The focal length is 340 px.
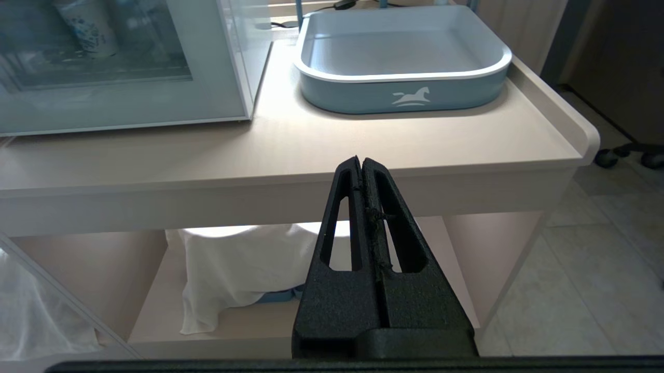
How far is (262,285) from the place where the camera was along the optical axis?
76.8 centimetres

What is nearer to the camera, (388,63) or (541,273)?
(388,63)

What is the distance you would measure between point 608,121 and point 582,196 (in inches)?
28.49

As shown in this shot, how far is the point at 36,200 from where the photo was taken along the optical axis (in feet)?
1.470

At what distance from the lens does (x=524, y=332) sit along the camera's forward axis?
3.760 ft

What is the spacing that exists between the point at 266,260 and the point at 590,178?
161.9cm

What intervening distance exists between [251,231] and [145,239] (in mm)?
368

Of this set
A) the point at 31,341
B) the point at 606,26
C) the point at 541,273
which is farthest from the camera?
the point at 606,26

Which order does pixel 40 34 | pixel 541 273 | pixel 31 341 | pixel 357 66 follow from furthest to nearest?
pixel 541 273 > pixel 31 341 > pixel 357 66 > pixel 40 34

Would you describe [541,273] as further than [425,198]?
Yes

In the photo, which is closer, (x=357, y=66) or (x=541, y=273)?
(x=357, y=66)

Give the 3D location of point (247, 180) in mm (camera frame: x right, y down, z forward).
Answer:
(-109, -10, 428)

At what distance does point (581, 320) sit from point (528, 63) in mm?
892

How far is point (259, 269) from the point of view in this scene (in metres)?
0.738

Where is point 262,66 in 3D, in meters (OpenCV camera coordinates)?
(-0.127, -0.218, 0.604)

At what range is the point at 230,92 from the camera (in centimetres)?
46.8

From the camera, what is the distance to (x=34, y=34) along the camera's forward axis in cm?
41.1

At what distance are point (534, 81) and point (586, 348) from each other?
1.035 meters

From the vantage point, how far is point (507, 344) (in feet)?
3.693

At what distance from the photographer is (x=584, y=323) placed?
115.8cm

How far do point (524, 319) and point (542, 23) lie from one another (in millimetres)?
957

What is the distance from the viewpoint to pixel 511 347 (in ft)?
3.639

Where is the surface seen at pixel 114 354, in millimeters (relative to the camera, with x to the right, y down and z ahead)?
(-512, 389, 788)
